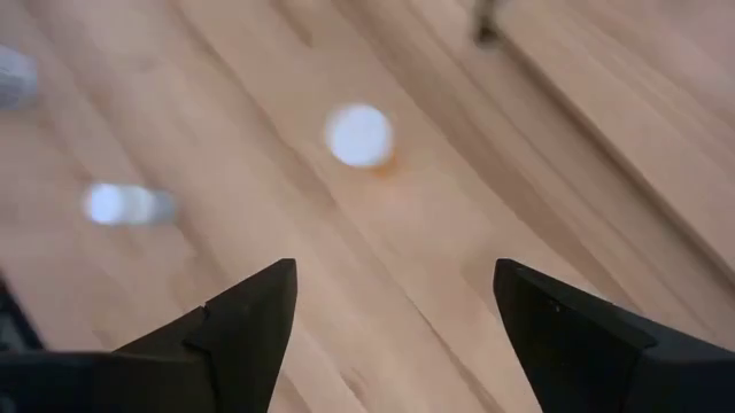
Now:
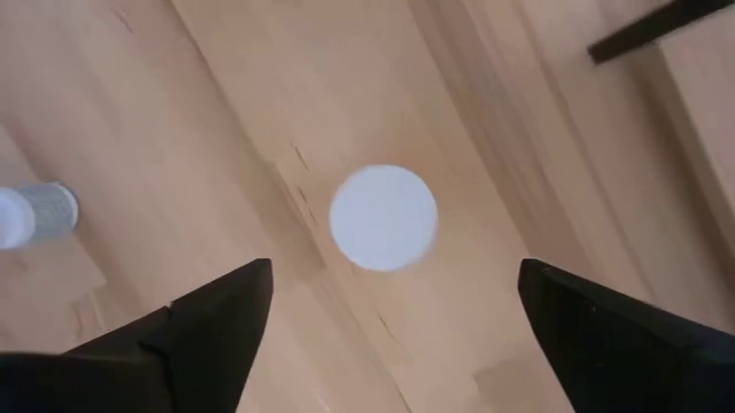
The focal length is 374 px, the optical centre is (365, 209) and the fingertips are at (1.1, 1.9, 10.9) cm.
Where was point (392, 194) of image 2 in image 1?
[363, 118]
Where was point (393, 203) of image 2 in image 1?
[365, 122]
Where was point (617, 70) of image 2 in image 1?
[499, 56]
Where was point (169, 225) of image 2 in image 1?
[236, 205]
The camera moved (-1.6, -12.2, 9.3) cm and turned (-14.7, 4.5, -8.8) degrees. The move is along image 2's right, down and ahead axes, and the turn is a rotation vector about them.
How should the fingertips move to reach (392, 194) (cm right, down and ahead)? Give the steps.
In image 1: (363, 118)
Lens distortion: small
Without the rotation = (363, 118) rotated by (14.7, -4.5, 8.8) degrees = (355, 6)
Shift in y = 6 - 194 = -188 px
Pixels from centre = 6 - 209 = -203 px
Depth = (focal length * move down - pixels from centre * move ahead) / shift = (374 * (-12.2) - (-203) * 9.3) / (-188) = (-4562.8 - (-1887.9)) / (-188) = -2674.9 / (-188) = 14.2 cm
Right of the camera = (x - centre x) * depth / focal length = (392 - 365) * 14.2 / 374 = 1.0 cm
Down from the camera = (y - centre y) * depth / focal length = (194 - 209) * 14.2 / 374 = -0.6 cm
Offset = (right, down, depth) - fingertips = (1.0, -0.6, 14.2) - (1.1, 1.9, 10.9) = (-0.1, -2.5, 3.3) cm
Is that point where the fingertips would close? no
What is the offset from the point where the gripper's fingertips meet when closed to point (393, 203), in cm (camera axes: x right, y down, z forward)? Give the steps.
In image 1: (365, 122)
Lens distortion: small
Without the rotation = (365, 122) rotated by (14.7, -4.5, 8.8) degrees = (357, 11)
Shift in y = 11 - 203 = -192 px
Pixels from centre = 11 - 209 = -198 px
Depth = (focal length * move down - pixels from centre * move ahead) / shift = (374 * (-12.2) - (-198) * 9.3) / (-192) = (-4562.8 - (-1841.4)) / (-192) = -2721.4 / (-192) = 14.2 cm
Right of the camera = (x - centre x) * depth / focal length = (393 - 365) * 14.2 / 374 = 1.1 cm
Down from the camera = (y - centre y) * depth / focal length = (203 - 209) * 14.2 / 374 = -0.2 cm
Offset = (right, down, depth) - fingertips = (1.1, -0.2, 14.2) - (1.1, 1.9, 10.9) = (0.0, -2.1, 3.3) cm
Is that point where the fingertips would close? no
